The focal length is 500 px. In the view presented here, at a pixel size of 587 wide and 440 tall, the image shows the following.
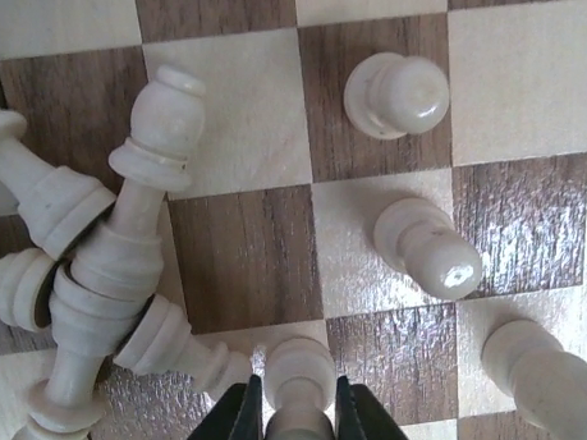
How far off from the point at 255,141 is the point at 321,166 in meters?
0.015

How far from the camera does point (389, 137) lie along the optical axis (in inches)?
3.82

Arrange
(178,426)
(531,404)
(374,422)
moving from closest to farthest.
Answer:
1. (374,422)
2. (531,404)
3. (178,426)

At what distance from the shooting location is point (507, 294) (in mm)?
113

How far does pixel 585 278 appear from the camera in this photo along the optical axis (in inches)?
4.44

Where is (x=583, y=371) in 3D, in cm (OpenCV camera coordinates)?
(5.5, 2.9, 9.3)

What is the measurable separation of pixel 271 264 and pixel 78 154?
45mm

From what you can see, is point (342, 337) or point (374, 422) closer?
point (374, 422)

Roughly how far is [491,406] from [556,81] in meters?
0.076

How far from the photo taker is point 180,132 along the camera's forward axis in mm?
88

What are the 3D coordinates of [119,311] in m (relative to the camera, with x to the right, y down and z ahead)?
(-0.032, 0.017, 0.092)

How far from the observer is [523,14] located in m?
0.099

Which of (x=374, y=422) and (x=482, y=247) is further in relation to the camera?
(x=482, y=247)

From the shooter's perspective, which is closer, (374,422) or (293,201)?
(374,422)

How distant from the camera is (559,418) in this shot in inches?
3.41

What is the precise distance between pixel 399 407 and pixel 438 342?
19 mm

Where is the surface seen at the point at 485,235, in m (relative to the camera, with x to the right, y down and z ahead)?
(0.042, 0.004, 0.109)

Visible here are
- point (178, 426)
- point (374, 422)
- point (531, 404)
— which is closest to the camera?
point (374, 422)

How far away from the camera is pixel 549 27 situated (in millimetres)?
100

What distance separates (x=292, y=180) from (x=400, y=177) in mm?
23

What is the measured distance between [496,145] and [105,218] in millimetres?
80

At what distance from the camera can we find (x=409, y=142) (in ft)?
0.340

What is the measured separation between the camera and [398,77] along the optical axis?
75mm
